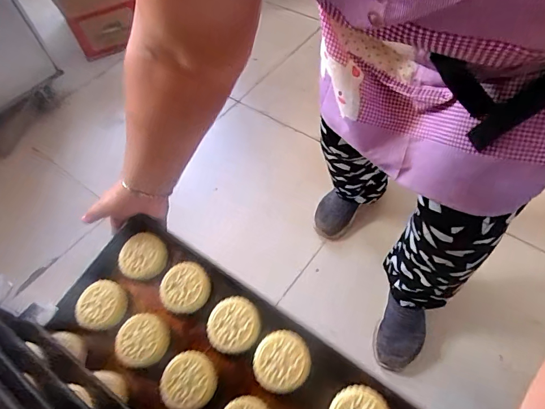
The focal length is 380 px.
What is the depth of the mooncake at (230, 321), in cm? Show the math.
Opposite edges: (233, 296), (233, 354)
True size ≈ 8.0 cm
Size in the image = 354 − 296 = 58 px
Depth = focal length × true size / size in the image = 380 × 8.0 / 58 = 52.4 cm
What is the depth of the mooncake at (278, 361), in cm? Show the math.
Opposite edges: (282, 329), (282, 394)
True size ≈ 8.4 cm
Size in the image = 394 − 329 = 65 px
Depth = focal length × true size / size in the image = 380 × 8.4 / 65 = 49.1 cm
